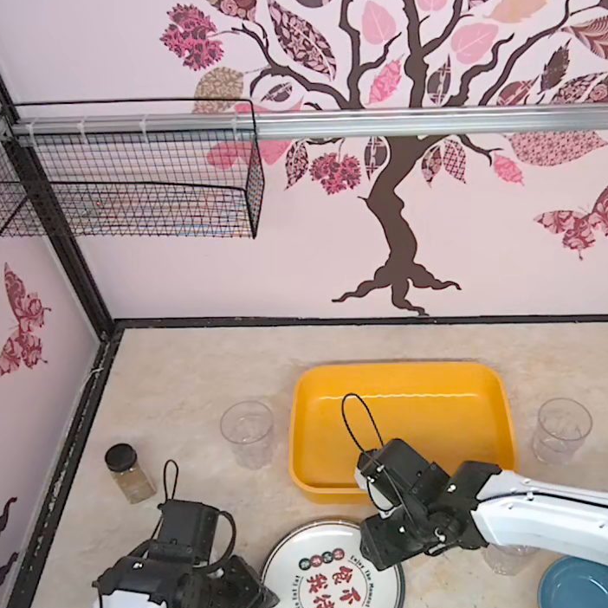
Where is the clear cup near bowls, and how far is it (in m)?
(507, 560), 0.889 m
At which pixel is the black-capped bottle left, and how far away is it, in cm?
(133, 483), 93.7 cm
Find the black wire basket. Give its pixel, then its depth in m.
(176, 186), 0.812 m
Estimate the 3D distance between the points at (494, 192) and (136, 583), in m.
0.821
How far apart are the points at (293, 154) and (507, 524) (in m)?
0.698
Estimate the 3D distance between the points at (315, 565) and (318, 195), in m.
0.607
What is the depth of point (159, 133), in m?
0.917
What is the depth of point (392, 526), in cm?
77.6
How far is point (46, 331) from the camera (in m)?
1.078
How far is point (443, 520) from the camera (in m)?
0.646
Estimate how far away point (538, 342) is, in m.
1.214
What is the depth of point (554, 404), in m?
0.998
